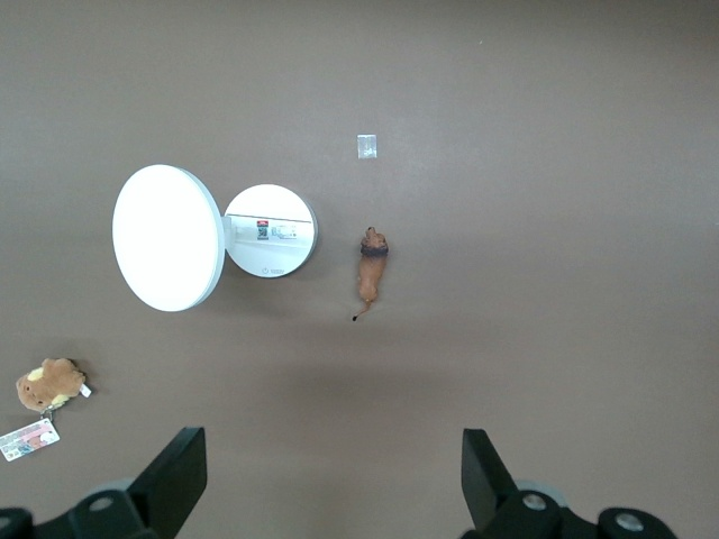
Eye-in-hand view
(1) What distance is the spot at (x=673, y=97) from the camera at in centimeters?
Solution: Around 55.2 cm.
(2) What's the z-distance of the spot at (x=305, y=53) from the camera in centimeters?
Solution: Around 55.6 cm.
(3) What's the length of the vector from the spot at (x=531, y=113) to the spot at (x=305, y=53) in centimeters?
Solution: Around 30.2 cm.
